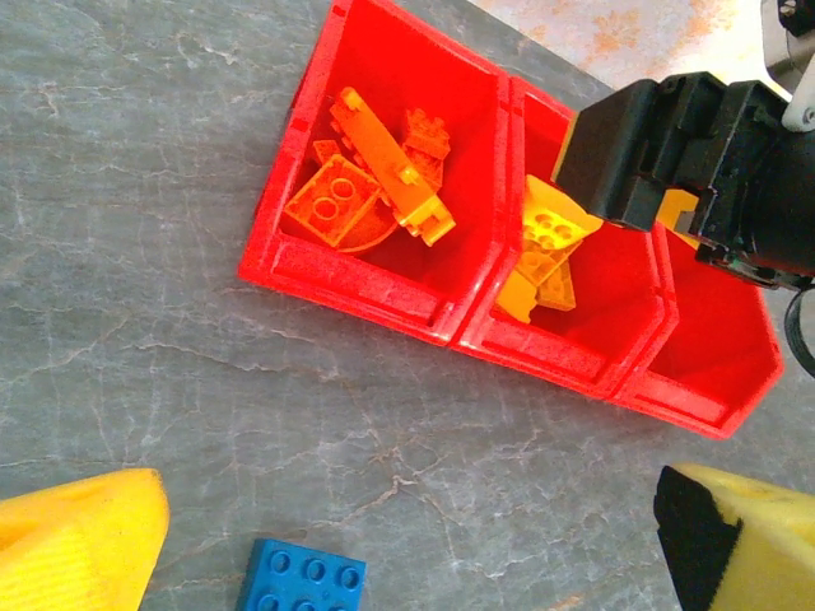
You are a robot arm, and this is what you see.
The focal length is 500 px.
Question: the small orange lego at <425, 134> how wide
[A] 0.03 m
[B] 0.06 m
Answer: A

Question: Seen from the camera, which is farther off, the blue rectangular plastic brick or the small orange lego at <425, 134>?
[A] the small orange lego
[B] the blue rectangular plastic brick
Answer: A

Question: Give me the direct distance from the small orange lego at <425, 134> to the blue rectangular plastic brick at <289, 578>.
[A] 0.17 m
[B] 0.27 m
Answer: B

